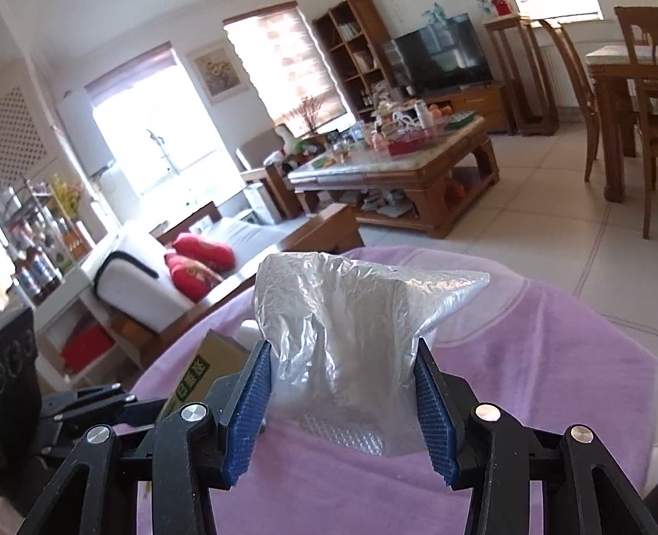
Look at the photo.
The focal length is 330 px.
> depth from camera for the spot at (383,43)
3210 mm
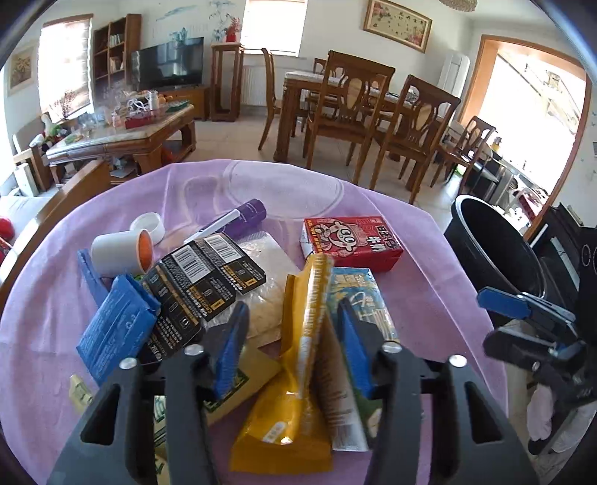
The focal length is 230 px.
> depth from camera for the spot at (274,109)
1700 mm
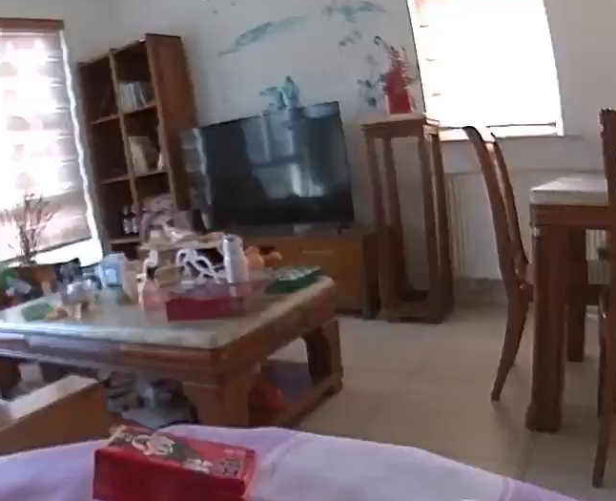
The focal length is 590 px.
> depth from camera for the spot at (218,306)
1886 mm
